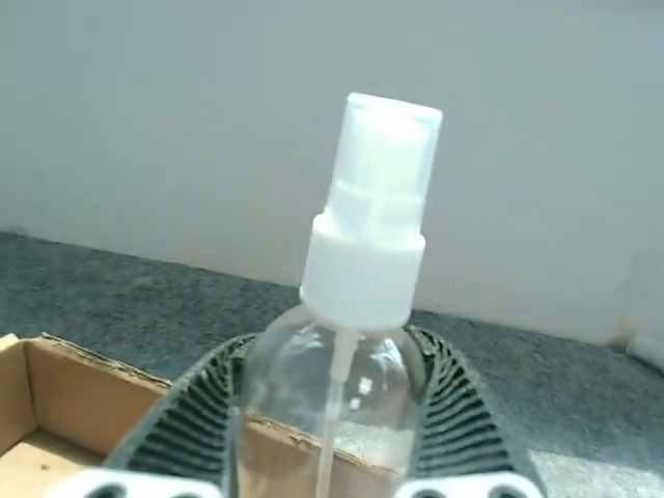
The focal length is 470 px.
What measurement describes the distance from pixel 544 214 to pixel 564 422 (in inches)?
4.81

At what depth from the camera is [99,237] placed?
0.305 m

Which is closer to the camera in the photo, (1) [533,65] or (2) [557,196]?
(1) [533,65]

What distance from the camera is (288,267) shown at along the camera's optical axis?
1.016 ft

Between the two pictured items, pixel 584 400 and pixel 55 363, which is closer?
pixel 55 363

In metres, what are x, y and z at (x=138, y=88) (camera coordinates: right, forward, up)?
(-0.117, 0.268, 0.092)

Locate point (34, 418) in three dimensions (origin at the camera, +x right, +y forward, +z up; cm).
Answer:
(-11.2, 17.0, -6.1)

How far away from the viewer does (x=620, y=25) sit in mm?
247

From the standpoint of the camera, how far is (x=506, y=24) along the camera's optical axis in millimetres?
249

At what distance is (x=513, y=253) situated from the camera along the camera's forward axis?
0.991 feet

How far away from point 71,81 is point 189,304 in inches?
5.67

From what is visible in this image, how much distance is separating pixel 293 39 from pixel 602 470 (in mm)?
264

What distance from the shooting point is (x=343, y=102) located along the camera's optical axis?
26.8 centimetres

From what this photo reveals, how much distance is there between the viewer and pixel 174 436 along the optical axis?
3.28 inches

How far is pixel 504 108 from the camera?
266mm

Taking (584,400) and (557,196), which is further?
(557,196)

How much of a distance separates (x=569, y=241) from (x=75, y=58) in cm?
31.3

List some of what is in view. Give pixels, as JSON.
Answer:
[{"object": "clear plastic bottle", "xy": [332, 415]}]
